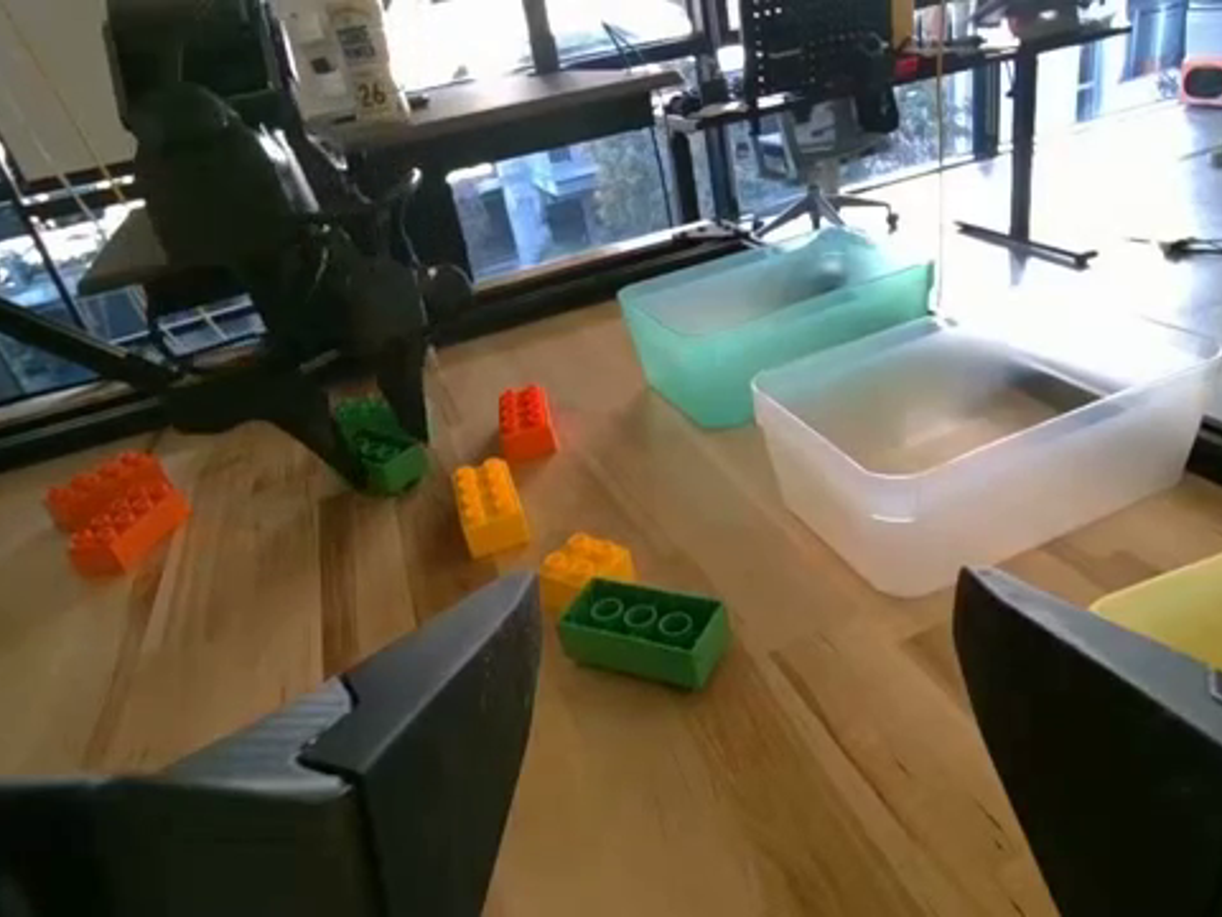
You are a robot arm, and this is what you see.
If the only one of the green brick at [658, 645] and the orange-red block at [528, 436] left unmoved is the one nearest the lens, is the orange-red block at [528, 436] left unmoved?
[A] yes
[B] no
B
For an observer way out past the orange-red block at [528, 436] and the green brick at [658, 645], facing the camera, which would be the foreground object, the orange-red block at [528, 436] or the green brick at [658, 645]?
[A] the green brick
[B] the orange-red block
B
